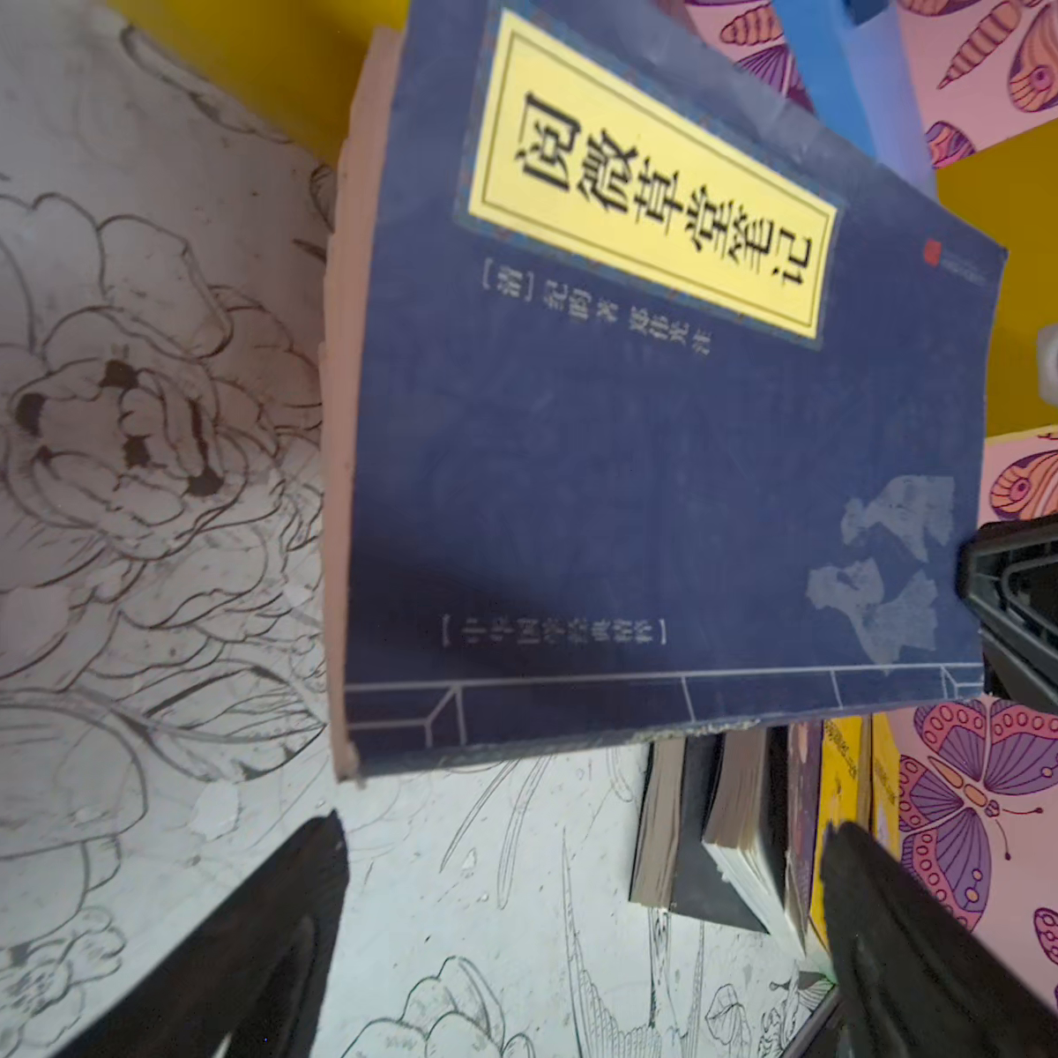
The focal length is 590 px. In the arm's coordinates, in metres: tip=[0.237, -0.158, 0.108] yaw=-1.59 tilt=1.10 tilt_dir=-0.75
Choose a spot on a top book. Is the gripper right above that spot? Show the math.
Top book: pixel (658, 317)
Spot straight below the gripper: (260, 796)
Offset right in the picture ≈ 0.009 m
Offset up in the picture ≈ 0.090 m
Picture right, in the arm's axes = (cos(yaw), sin(yaw)) = (cos(-1.59), sin(-1.59)) = (-0.019, -1.000)
Picture up, in the arm's axes = (-sin(yaw), cos(yaw)) = (1.000, -0.019)
Move = offset right × picture right + offset up × picture up = 0.009 × (-0.019, -1.000) + 0.090 × (1.000, -0.019) = (0.090, -0.011) m
New position = tip + move = (0.237, -0.158) + (0.090, -0.011) = (0.327, -0.169) m
Length of the move = √(0.090² + (-0.011)²) = 0.091 m
Lined up (within 0.02 m)? 0.091 ≥ 0.02, so no
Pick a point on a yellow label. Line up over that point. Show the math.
Yellow label: pixel (599, 174)
Spot straight below the gripper: (260, 796)
Offset right in the picture ≈ -0.010 m (measured in the arm's xy plane; from this camera angle, the point appears right of the landing spot)
Offset up in the picture ≈ 0.108 m
Picture right, in the arm's axes = (cos(yaw), sin(yaw)) = (cos(-1.59), sin(-1.59)) = (-0.019, -1.000)
Picture up, in the arm's axes = (-sin(yaw), cos(yaw)) = (1.000, -0.019)
Move = offset right × picture right + offset up × picture up = -0.010 × (-0.019, -1.000) + 0.108 × (1.000, -0.019) = (0.108, 0.008) m
New position = tip + move = (0.237, -0.158) + (0.108, 0.008) = (0.345, -0.150) m
Length of the move = √(0.108² + 0.008²) = 0.108 m
Lined up before moving (within 0.02 m)? 0.108 ≥ 0.02, so no
